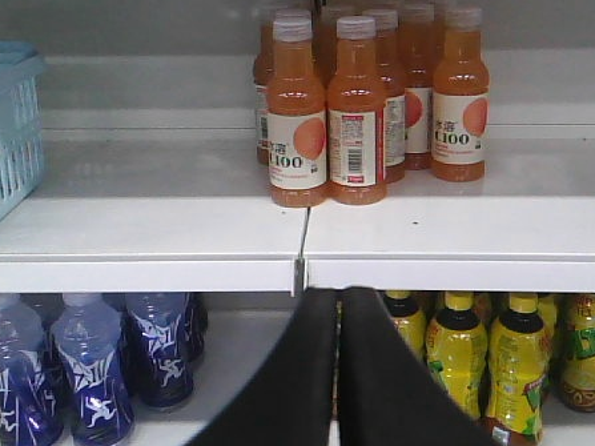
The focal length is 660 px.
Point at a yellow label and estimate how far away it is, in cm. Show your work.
Position in the image: (517, 354)
Opposite edges: (493, 378), (542, 382)
Apparent span = √((542 − 493)² + (382 − 378)²) = 49 px
Actual span ≈ 5.2 cm
Depth = focal length × actual span ÷ apparent span = 660 × 5.2 ÷ 49 = 70.0 cm
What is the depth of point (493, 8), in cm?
87.1
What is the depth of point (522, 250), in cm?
61.5
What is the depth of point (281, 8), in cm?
81.9
